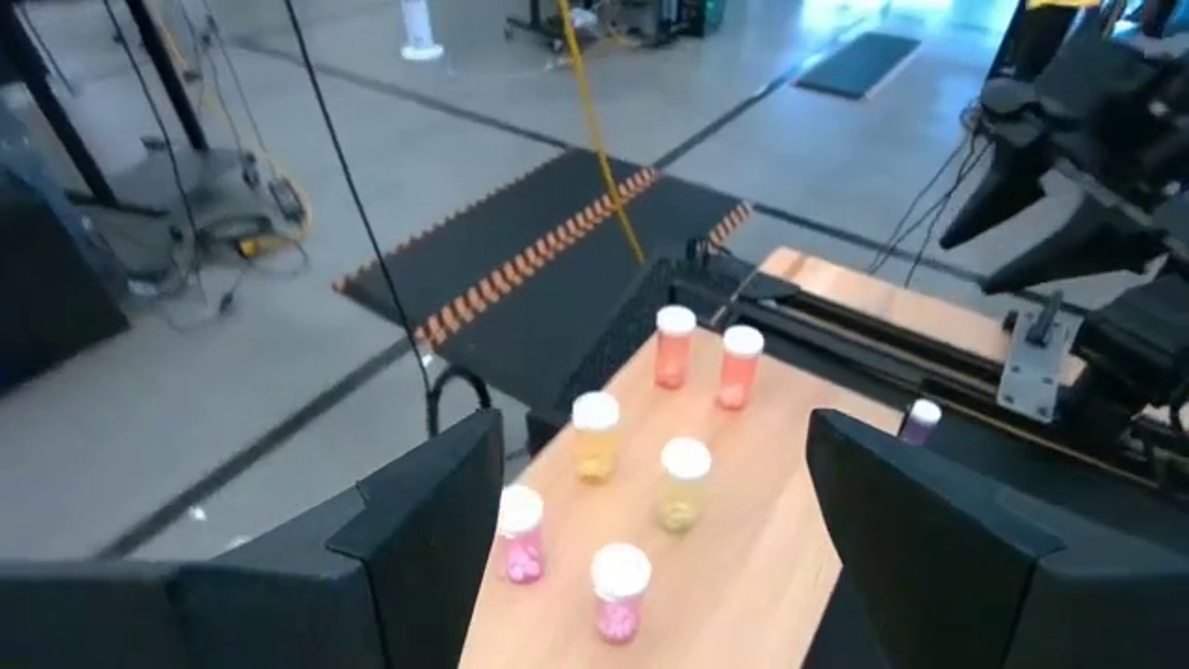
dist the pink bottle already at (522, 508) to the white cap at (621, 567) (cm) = 6
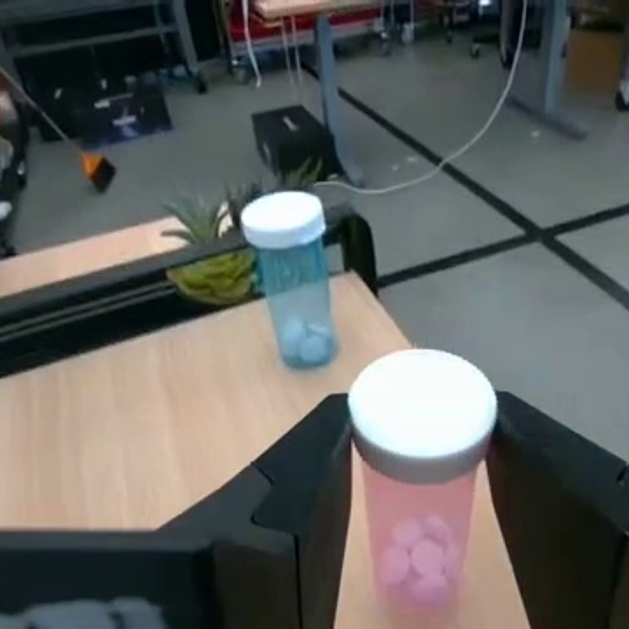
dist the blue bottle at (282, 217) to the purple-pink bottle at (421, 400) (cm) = 10
